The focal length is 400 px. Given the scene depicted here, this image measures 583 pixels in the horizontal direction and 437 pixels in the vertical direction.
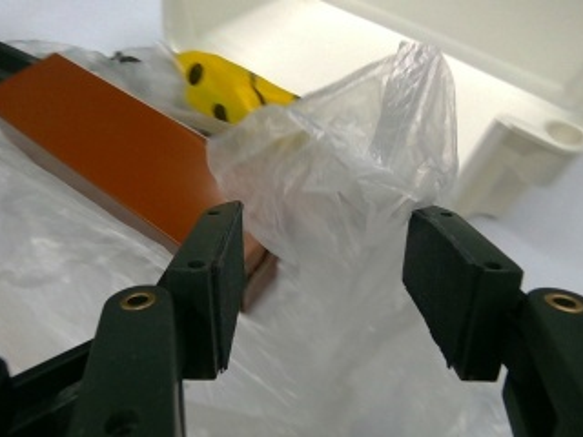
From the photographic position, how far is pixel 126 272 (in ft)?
0.68

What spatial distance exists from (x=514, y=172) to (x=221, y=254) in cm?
15.9

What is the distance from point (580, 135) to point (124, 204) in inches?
7.84

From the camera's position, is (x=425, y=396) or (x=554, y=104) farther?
(x=554, y=104)

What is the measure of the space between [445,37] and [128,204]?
30.6 centimetres

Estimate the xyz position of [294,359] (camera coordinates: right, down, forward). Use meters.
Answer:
(0.001, 0.066, 0.185)

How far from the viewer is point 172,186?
0.604ft

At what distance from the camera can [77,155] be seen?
194mm

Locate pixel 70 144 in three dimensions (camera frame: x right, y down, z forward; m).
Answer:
(-0.112, -0.037, 0.198)

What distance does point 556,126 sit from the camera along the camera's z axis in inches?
6.58

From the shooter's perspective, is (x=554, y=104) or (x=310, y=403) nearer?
(x=310, y=403)

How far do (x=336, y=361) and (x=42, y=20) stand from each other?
0.38 m

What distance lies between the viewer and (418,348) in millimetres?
189

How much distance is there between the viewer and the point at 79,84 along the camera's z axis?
0.724ft

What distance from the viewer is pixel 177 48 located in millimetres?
289

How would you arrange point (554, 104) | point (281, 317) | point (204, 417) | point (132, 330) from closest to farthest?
point (132, 330)
point (204, 417)
point (281, 317)
point (554, 104)

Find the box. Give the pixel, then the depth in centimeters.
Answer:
(104, 137), 20.1 centimeters

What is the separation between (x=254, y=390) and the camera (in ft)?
0.58
